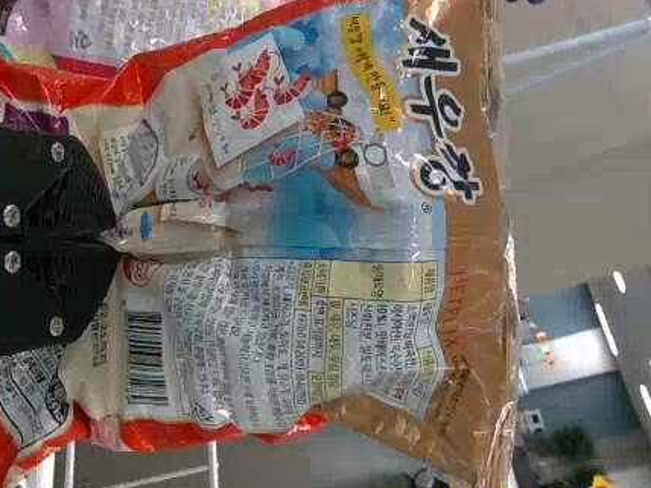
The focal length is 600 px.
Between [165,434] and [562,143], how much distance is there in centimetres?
133.7

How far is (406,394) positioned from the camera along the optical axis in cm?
15.6

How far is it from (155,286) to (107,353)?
0.025m

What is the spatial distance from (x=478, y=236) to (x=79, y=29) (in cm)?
22.0

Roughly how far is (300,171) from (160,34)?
0.161 meters

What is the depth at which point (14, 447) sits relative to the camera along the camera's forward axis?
0.569 ft

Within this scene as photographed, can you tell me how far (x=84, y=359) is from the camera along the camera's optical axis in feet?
0.573

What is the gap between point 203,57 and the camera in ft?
0.638

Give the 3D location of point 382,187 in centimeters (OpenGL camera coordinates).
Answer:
(1.5, 1.5, -16.1)

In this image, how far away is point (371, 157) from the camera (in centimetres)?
16.1

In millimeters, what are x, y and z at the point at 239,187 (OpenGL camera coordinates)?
(-25, 16, -174)

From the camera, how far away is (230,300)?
16.7cm

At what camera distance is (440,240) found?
160mm

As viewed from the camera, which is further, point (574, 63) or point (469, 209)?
point (574, 63)

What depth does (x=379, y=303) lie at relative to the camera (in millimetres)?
160

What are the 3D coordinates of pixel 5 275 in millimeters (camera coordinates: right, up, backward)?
(-68, -7, -126)

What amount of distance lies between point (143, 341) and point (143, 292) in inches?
0.55

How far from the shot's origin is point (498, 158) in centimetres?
16.7

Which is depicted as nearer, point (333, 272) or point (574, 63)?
point (333, 272)

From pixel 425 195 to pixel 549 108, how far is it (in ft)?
4.455
